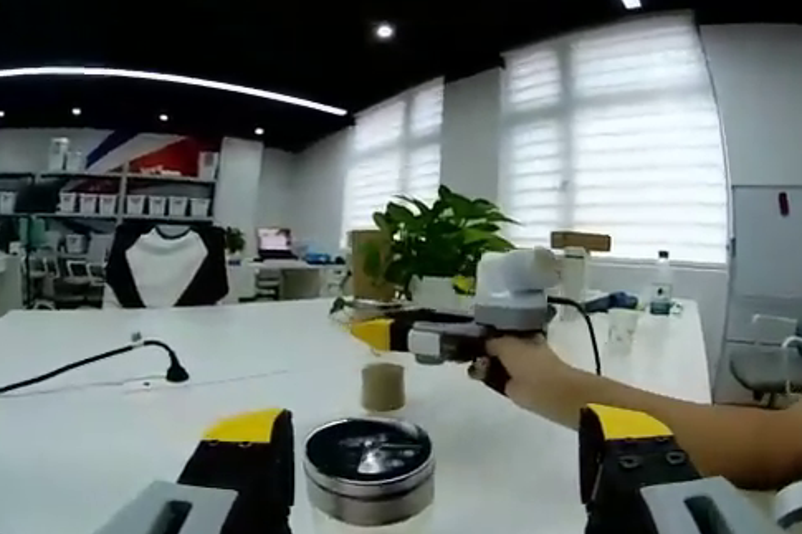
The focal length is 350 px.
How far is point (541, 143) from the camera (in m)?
2.419
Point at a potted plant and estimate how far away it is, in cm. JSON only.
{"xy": [437, 245], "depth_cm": 86.8}
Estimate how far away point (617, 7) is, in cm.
186.0
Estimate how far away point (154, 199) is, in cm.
335.3
